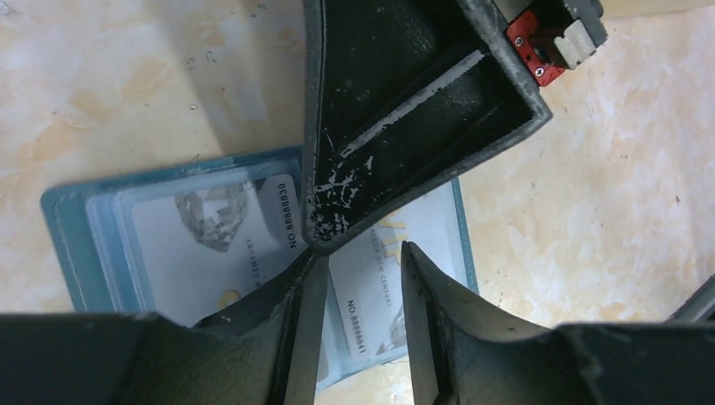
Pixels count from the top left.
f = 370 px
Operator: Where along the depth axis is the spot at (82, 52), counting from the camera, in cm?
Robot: Estimated at 12.0 centimeters.
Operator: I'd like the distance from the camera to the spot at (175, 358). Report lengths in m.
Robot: It's about 0.039 meters away.
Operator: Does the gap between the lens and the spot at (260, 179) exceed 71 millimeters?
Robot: Yep.
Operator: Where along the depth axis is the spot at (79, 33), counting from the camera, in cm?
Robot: 12.0 centimeters, roughly.
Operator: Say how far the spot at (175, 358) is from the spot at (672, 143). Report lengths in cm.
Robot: About 34.7 centimeters, straight-line.
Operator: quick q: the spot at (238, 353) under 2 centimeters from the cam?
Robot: Nope.
